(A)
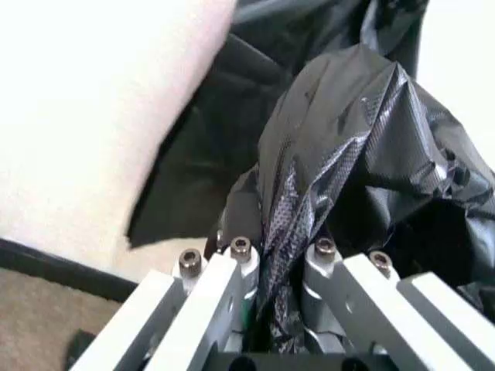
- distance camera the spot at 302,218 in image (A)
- about 0.093m
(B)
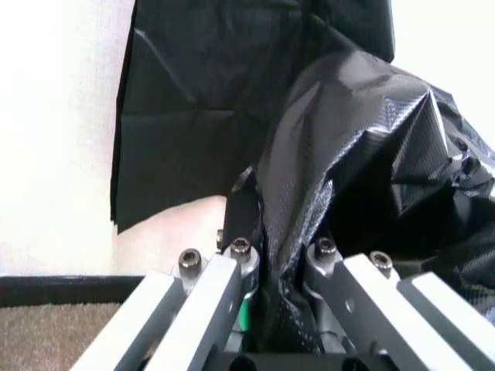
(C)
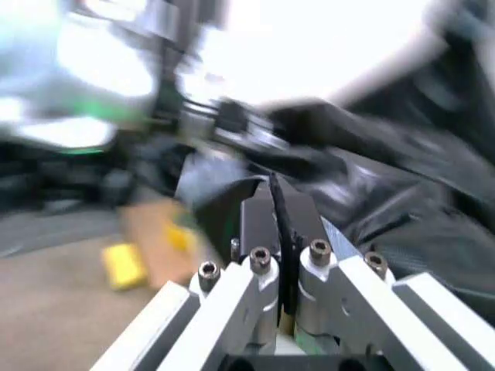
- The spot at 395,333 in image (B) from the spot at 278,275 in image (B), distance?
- about 0.040m
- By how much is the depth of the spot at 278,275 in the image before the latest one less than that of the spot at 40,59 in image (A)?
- 0.157m
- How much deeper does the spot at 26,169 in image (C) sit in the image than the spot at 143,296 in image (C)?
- about 0.107m
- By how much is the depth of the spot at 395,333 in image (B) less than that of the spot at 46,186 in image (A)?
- 0.267m
